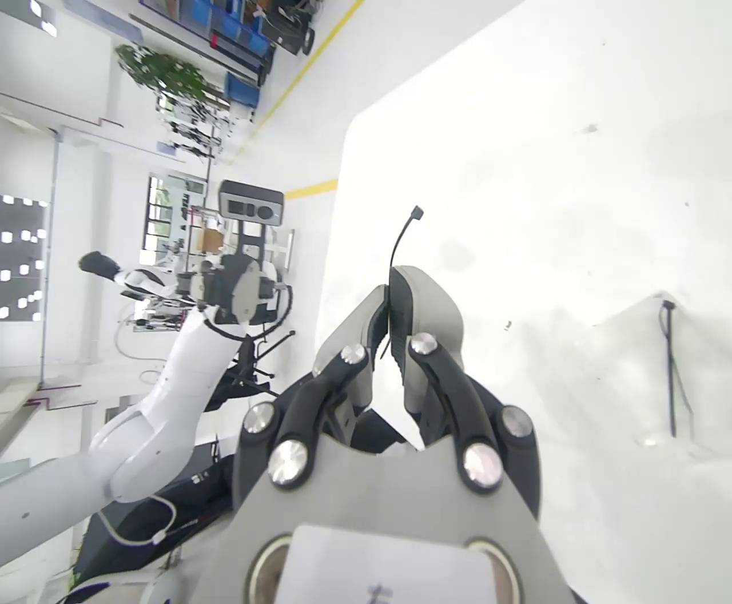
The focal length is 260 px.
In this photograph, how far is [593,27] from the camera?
24.7cm

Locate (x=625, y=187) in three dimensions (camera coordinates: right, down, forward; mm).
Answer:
(205, -82, 220)

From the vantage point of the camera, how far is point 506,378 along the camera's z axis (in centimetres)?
27.9

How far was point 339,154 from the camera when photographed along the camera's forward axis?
2115mm

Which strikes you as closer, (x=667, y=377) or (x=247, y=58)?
(x=667, y=377)

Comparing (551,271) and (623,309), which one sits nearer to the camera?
(623,309)

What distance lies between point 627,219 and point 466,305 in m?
0.17

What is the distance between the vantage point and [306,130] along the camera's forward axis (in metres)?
2.74

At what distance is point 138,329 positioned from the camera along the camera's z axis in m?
4.68

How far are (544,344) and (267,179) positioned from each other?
14.248 feet

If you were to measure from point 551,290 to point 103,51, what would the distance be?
733.2 cm

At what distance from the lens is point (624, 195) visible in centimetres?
22.0

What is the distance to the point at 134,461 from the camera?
1.215ft

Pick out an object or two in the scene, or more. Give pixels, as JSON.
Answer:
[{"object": "clear bag", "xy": [640, 344]}, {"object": "black zip tie", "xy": [416, 214]}]

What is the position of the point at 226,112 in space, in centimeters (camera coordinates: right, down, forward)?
(-301.2, -317.1, 475.2)

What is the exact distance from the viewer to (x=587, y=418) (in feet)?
0.73

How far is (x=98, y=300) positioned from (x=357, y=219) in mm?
6200

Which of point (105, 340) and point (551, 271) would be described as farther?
point (105, 340)
